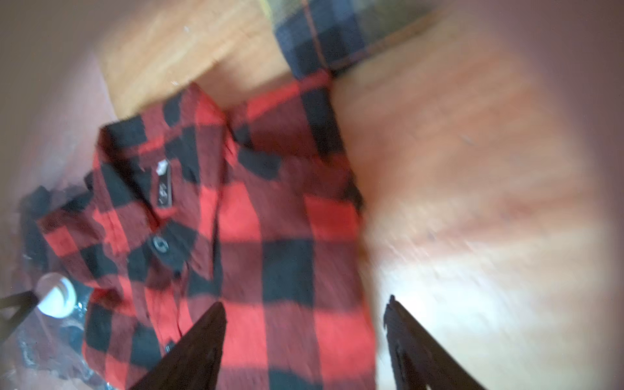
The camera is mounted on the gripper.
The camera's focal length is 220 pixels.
**Judging from the image, how far is the spot at (319, 211) from the spot at (285, 234)? In millimeters, please. Digits only.**
26

**quick q: the spot at (142, 130) under 400 mm from the cam?**
Yep

**Please estimate how far the spot at (493, 208) lies from the spot at (142, 130). In millimeters, please. Digits only.**
268

**In three-dimensional space, how far apart are the spot at (278, 159) and the spot at (531, 228)? In millimeters, please. Digits only.**
145

**How far back from the lens is the spot at (493, 208)? In millimeters, please. Digits only.**
126

**What distance is the spot at (531, 228) from the camera at? In millimeters, please. Digits only.**
120

**What's the range from the camera to the spot at (278, 159)? In millimeters, please. Digits only.**
127

**How far is the spot at (285, 234) from where the picture was taken? In millimeters, please. Digits only.**
133

